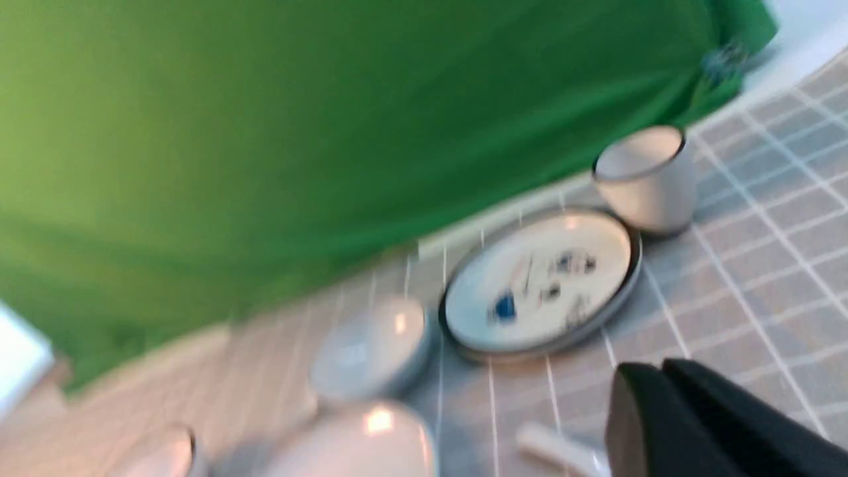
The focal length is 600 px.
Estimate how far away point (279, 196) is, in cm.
73.7
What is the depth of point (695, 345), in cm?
41.2
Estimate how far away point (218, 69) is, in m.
0.659
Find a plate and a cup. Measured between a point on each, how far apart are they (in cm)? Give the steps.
Plate: pixel (540, 287), depth ~ 54.5 cm
Cup: pixel (643, 167), depth ~ 50.8 cm
Difference across the image ~ 13.1 cm
Depth difference = 54.5 - 50.8 = 3.7 cm
Distance = sqrt(difference across the image**2 + depth difference**2) = sqrt(13.1**2 + 3.7**2) = 13.6 cm
